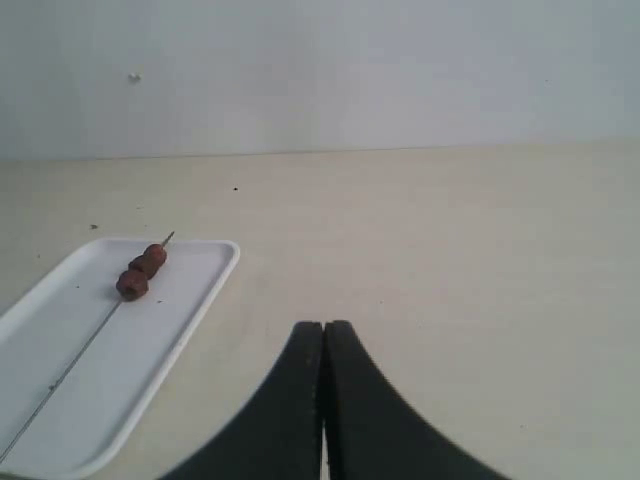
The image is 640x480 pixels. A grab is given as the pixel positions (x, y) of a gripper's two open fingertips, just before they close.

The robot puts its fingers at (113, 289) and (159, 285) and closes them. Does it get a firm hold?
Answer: Yes

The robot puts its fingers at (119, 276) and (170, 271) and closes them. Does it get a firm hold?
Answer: Yes

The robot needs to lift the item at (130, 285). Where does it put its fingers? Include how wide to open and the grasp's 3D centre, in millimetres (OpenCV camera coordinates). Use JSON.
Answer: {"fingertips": [[111, 287], [176, 266]], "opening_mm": 62, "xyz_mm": [-168, 55, 479]}

